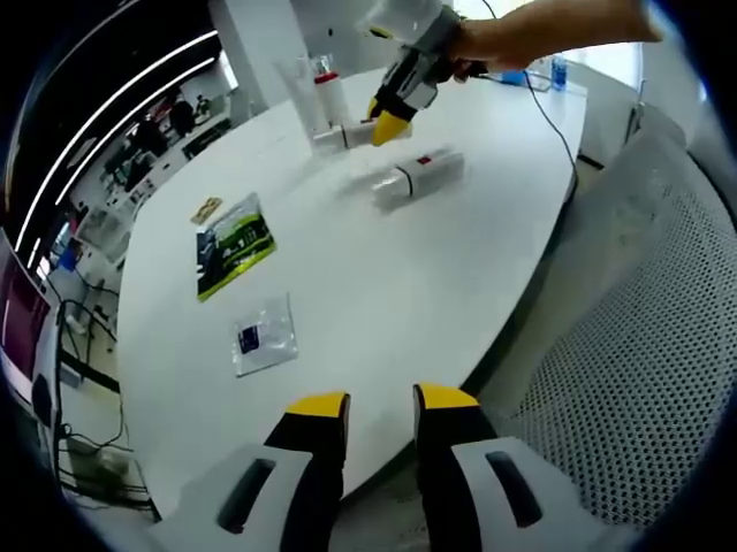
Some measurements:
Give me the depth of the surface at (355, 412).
Somewhere near 5.7 inches.
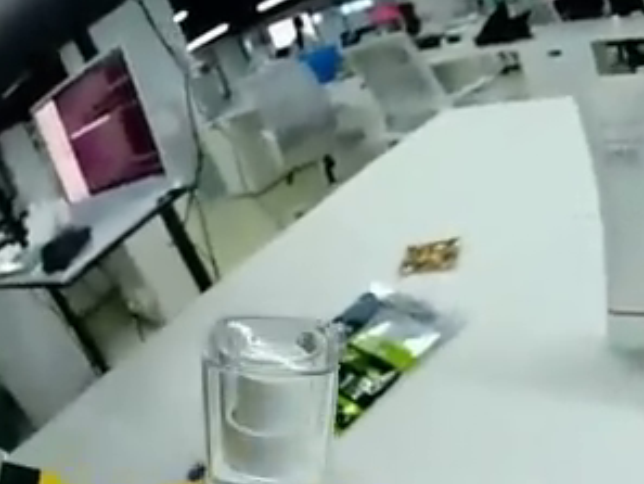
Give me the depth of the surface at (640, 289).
Somewhere near 9.7 inches.
